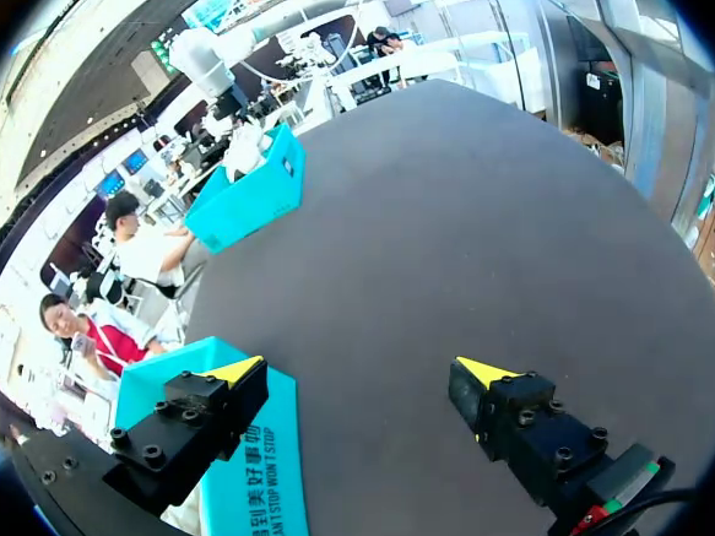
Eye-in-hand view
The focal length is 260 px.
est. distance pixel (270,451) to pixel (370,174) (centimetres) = 54.4
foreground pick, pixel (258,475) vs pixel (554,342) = pixel (258,475)
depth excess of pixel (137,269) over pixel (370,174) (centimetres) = 59.8
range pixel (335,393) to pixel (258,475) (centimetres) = 14.0
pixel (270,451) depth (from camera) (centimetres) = 21.4
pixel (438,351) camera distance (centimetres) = 27.1
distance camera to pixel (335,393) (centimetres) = 29.0
